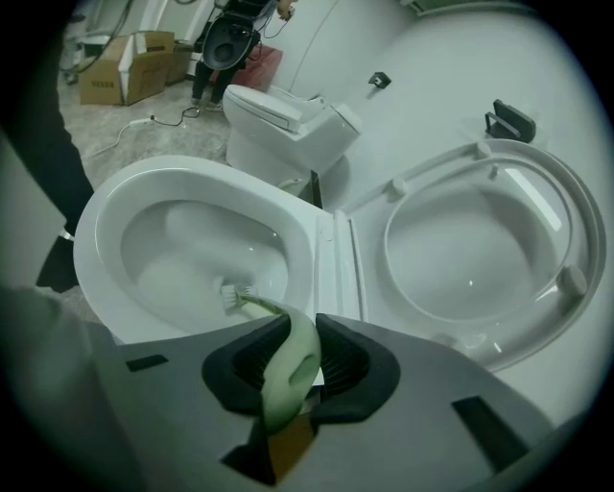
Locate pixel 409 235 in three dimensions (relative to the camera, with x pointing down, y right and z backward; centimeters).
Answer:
(-1.5, 21.9, -26.4)

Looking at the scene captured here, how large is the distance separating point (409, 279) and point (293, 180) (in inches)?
15.87

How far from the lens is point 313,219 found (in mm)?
346

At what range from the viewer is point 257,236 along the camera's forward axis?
36.4 cm

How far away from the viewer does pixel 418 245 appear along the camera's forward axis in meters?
0.244

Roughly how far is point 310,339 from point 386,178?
77.3 cm

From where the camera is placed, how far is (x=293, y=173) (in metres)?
0.855

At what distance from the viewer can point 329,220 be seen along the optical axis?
1.181 feet

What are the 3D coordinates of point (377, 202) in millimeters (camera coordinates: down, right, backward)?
(-96, 171, -311)

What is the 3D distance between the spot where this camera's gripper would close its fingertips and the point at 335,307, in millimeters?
164

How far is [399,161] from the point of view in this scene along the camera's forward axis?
0.571 meters

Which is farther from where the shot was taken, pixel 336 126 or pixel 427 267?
pixel 336 126

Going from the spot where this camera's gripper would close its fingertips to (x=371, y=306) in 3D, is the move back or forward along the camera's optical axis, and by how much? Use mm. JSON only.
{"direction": "forward", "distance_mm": 121}

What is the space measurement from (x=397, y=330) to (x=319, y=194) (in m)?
1.085

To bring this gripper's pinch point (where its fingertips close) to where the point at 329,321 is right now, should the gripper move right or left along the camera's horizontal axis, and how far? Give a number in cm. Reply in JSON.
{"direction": "right", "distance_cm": 2.4}

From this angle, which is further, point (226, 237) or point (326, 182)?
point (326, 182)

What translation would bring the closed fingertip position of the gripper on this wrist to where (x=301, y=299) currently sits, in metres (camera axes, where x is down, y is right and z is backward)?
(0.056, 0.002, -0.162)

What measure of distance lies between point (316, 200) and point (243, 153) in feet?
2.099

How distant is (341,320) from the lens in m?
0.093

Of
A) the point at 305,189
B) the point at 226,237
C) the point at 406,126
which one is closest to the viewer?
the point at 226,237

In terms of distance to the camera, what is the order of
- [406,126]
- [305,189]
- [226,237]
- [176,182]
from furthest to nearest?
[305,189] → [406,126] → [226,237] → [176,182]

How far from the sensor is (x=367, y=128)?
2.698 ft

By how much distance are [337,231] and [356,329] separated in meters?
0.274

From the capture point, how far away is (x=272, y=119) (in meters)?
0.554

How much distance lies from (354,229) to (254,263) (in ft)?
0.899

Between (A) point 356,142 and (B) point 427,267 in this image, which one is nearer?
(B) point 427,267

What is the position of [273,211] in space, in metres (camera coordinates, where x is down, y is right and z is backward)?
(-0.070, -0.068, -0.313)
